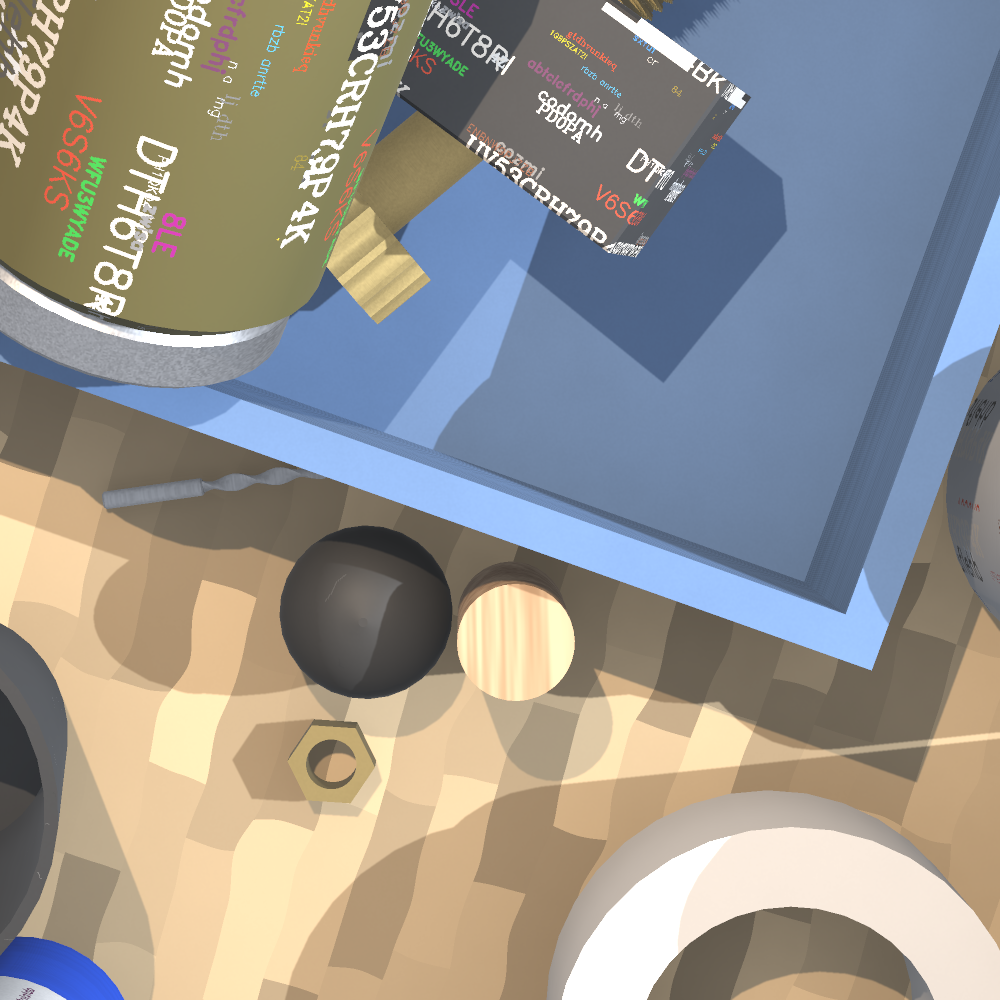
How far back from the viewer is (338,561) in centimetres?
62.7

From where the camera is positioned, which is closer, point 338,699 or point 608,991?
point 608,991

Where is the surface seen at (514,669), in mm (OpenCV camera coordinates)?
(3, 40, 611)

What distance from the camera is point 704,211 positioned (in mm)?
656

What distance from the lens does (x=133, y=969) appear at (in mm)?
671

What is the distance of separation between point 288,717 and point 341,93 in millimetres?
198

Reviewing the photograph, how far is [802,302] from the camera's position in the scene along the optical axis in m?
0.658

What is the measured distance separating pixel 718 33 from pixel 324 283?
0.117m

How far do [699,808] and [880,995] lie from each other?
70 mm

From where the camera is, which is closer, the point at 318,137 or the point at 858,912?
the point at 318,137

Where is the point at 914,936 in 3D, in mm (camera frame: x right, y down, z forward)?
(100, 105, 624)

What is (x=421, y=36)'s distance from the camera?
584 millimetres

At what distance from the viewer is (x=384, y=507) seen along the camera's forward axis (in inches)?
26.11

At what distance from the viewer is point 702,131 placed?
1.904 ft

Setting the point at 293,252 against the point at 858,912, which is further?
the point at 858,912

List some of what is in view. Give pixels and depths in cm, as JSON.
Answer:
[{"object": "cylinder", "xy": [514, 632], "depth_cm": 61.0}, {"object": "nut", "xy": [323, 787], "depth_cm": 65.8}]

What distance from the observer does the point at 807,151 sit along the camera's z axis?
25.79 inches

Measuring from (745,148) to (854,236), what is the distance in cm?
3.5
